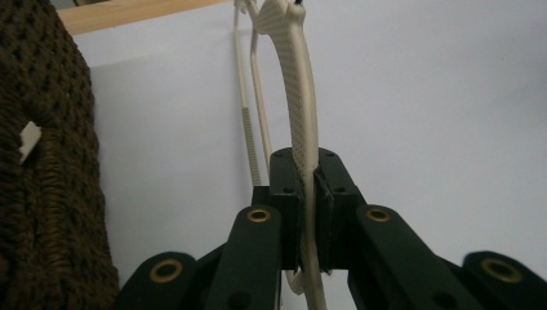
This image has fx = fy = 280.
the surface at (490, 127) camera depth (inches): 10
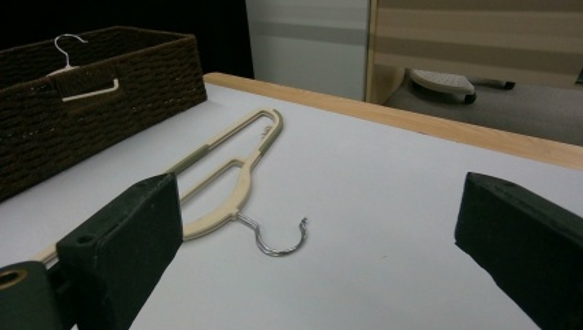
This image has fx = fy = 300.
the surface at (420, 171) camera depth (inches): 14
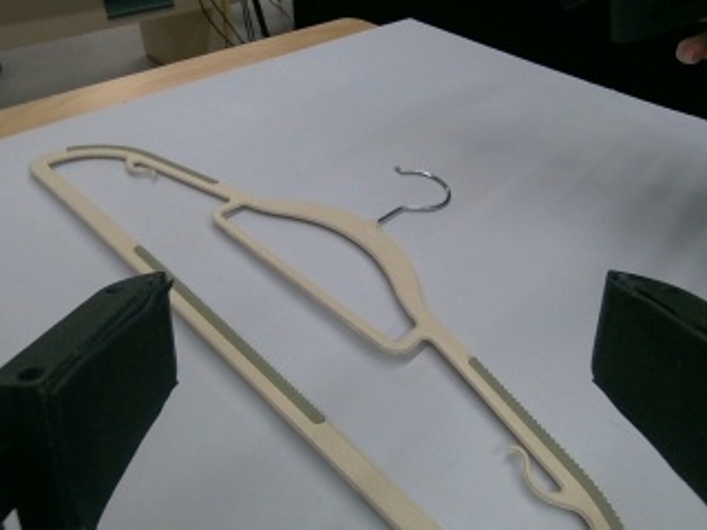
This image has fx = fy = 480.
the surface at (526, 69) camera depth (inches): 21
